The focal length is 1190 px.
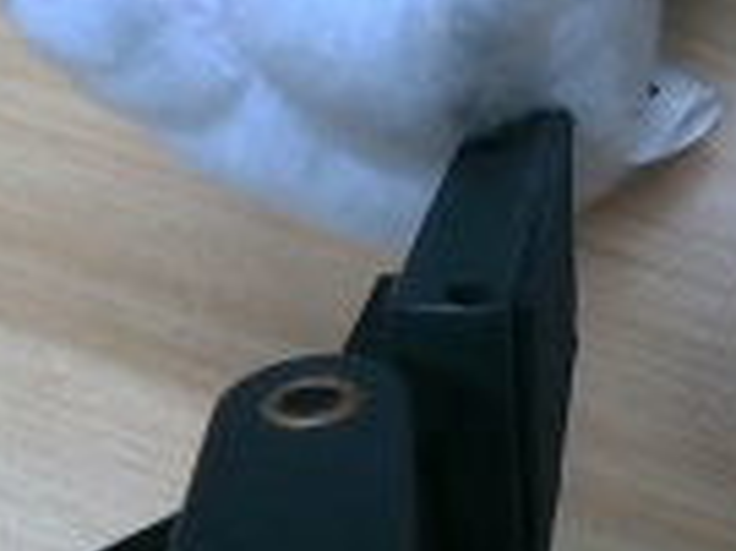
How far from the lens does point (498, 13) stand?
9.8cm

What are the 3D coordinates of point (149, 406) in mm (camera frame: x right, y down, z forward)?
(-22, 14, 139)

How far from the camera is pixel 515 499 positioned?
0.077 m

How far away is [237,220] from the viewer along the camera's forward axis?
0.466 feet

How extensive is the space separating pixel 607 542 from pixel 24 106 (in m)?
0.087

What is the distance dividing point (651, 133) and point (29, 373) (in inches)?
2.88

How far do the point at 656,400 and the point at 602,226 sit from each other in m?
0.020

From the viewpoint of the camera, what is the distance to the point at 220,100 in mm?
112

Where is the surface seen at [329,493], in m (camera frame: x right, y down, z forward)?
(-0.001, 0.011, 0.065)

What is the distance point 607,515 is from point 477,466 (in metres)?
0.050

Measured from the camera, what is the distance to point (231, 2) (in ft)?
0.338

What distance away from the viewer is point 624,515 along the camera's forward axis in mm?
121

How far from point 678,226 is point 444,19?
44 mm

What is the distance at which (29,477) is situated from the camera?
0.140 metres

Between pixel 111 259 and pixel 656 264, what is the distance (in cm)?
6.2

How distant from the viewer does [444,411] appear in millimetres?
75

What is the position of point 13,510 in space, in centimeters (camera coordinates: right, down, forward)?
(-3.6, 2.4, 14.0)

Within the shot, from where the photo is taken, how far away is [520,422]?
0.076 m
